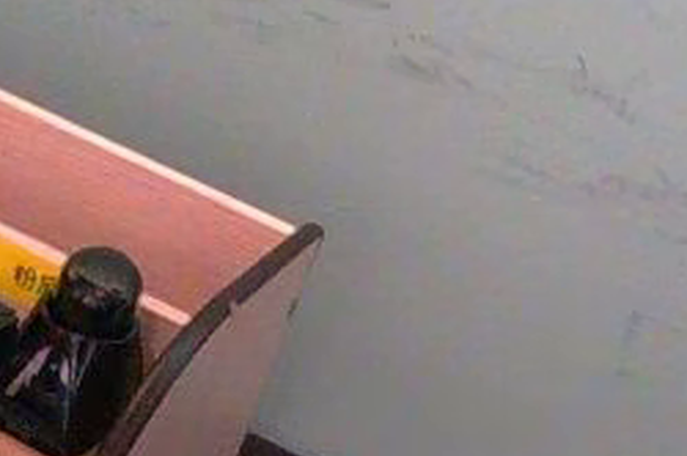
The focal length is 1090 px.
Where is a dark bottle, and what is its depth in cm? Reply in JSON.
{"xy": [75, 372], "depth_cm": 21.8}
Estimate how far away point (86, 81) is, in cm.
43.1
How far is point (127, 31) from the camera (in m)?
0.419
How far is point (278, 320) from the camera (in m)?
0.293
